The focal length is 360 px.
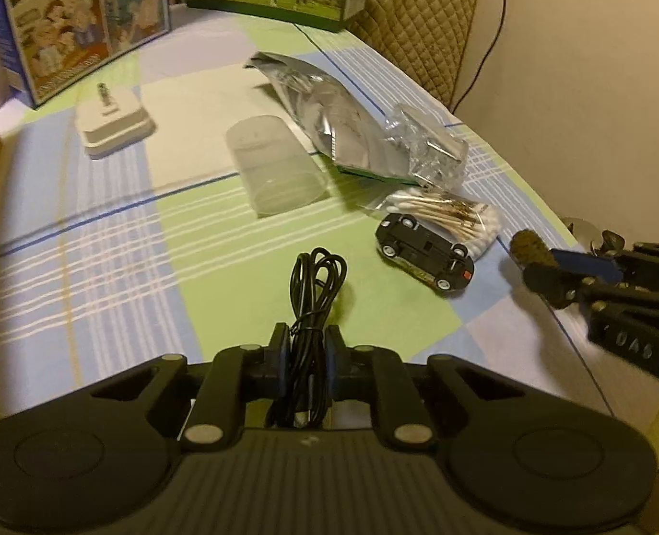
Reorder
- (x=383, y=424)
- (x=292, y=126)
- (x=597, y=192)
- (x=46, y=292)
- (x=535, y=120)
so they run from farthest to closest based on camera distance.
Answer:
(x=535, y=120) → (x=597, y=192) → (x=292, y=126) → (x=46, y=292) → (x=383, y=424)

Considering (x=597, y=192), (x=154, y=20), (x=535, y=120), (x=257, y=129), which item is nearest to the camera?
(x=257, y=129)

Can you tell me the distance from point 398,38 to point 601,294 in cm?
71.6

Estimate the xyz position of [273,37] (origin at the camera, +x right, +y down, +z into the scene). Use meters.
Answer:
(-0.070, -0.299, 0.393)

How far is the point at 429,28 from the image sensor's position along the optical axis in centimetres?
65.7

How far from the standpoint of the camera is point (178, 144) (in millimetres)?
264

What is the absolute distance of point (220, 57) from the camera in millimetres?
350

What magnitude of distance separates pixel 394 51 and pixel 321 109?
0.578m

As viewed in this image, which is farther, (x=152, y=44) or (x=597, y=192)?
(x=597, y=192)

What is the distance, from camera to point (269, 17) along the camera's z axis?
426 millimetres

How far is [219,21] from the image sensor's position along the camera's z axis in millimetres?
411

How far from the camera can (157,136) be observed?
0.265 meters

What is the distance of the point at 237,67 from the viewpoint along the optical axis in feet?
1.114

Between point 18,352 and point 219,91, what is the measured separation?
291mm

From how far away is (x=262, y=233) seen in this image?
0.230 metres

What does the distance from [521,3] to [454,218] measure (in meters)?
0.734

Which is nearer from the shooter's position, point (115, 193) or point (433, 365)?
point (433, 365)

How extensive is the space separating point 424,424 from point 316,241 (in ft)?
0.582

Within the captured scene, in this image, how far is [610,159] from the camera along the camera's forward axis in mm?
559

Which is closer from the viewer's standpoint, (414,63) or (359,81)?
(359,81)

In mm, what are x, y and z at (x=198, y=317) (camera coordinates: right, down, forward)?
(-74, 29, 193)

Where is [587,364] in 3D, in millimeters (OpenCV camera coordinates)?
(190, 74, 205)

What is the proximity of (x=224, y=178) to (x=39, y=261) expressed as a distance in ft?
0.502
